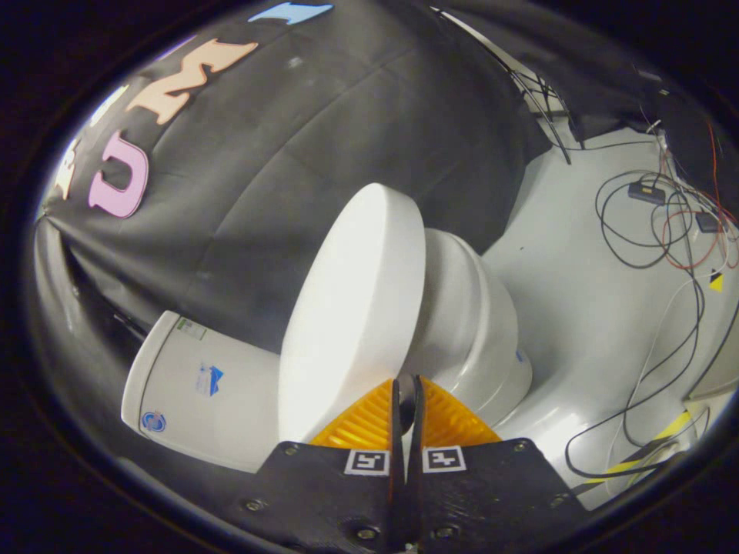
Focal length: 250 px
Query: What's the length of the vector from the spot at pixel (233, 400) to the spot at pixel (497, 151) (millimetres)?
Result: 973 millimetres
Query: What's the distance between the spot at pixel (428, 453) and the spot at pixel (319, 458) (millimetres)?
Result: 36 millimetres
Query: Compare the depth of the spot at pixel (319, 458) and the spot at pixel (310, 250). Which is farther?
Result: the spot at pixel (310, 250)
